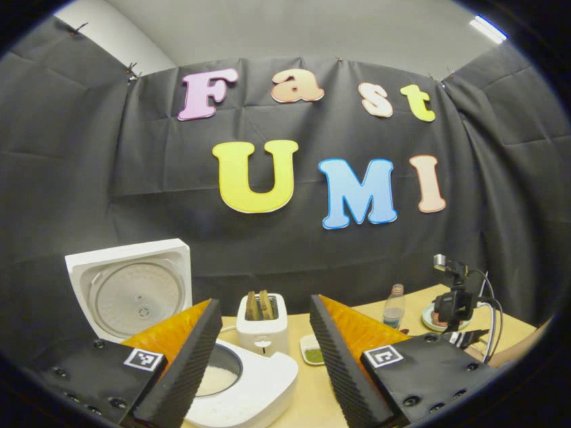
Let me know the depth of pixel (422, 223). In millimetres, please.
I'd say 865 mm.
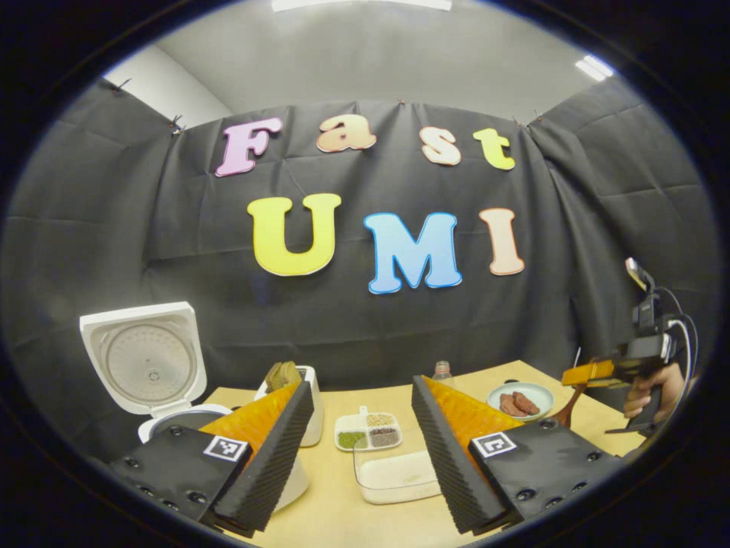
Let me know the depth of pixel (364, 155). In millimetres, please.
I'd say 862 mm.
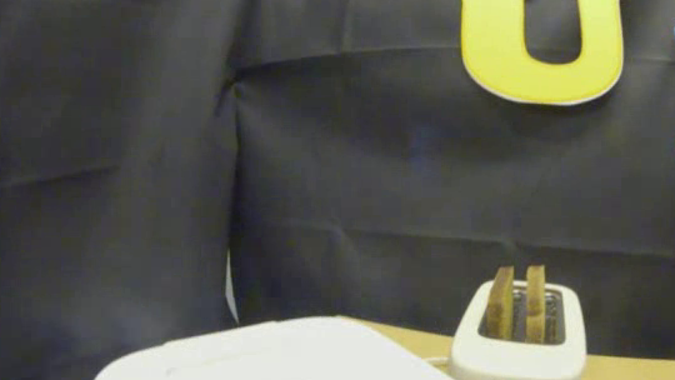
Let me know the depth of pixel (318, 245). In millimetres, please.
I'd say 865 mm.
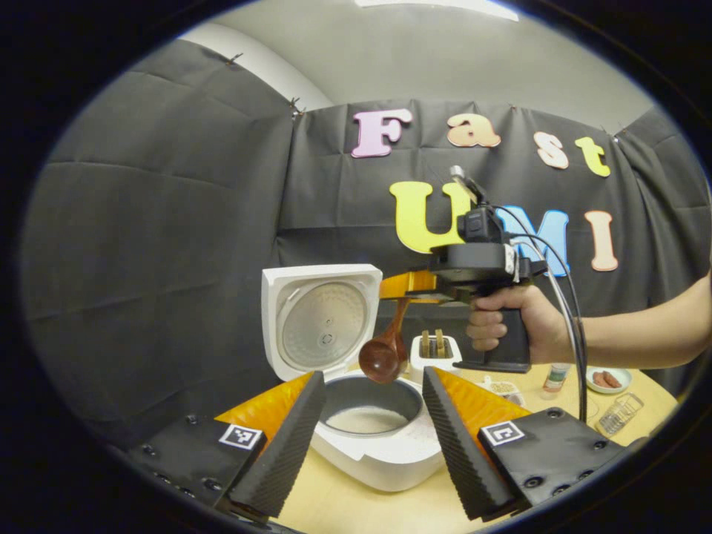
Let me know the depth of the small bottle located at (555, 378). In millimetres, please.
I'd say 421 mm.
